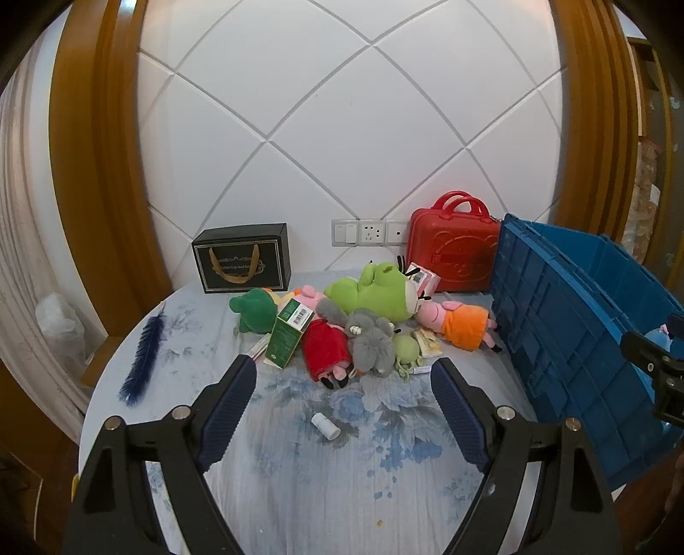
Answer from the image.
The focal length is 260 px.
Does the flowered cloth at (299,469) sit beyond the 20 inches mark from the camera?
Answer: No.
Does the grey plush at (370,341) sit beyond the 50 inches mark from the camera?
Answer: No.
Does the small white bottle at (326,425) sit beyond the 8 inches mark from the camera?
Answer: Yes.
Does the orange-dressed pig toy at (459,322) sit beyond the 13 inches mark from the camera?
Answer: Yes.
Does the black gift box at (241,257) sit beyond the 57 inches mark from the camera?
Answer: No.
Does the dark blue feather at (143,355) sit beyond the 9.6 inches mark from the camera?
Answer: Yes.
